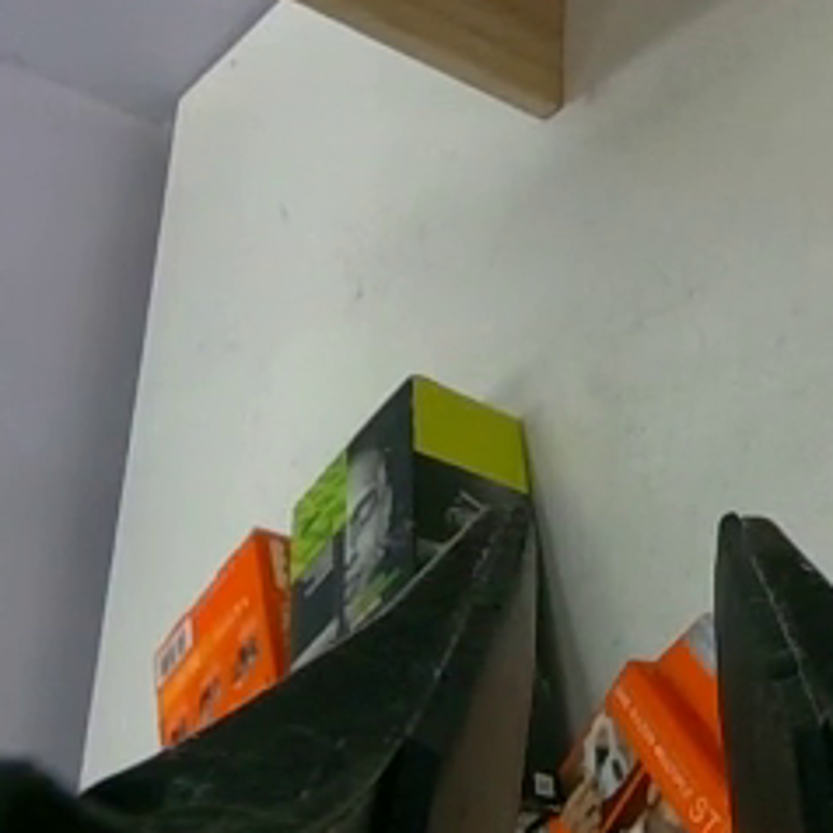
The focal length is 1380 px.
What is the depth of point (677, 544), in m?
0.487
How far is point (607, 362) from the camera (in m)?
0.548
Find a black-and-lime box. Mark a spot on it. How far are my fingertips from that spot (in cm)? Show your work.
Where the fingertips would meet: at (599, 522), depth ≈ 14.9 cm
Black-and-lime box: at (435, 456), depth ≈ 53.2 cm
Forward = object depth - fingertip depth = 53.2 - 14.9 = 38.3 cm
Right of the fingertips ≈ -7.1 cm
Down from the fingertips ≈ 2.3 cm
Straight-line distance = sqrt(forward^2 + right^2 + down^2) = sqrt(38.3^2 + (-7.1)^2 + 2.3^2) = 39.0 cm
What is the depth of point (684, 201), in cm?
54.0
